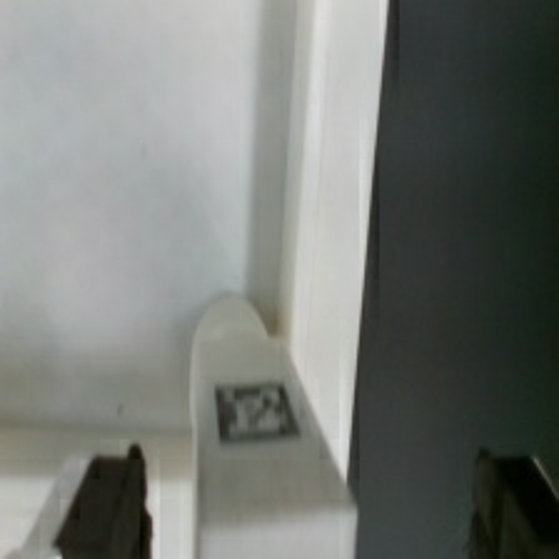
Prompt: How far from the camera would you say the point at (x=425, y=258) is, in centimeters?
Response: 18.6 centimeters.

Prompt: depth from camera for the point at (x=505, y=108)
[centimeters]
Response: 18.6 centimeters.

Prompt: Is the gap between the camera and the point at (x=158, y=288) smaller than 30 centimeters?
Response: Yep.

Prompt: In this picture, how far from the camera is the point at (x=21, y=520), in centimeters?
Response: 13.1 centimeters.

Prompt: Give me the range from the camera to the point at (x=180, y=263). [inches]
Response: 6.2 inches.

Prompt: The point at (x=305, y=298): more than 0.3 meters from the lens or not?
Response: Nope.

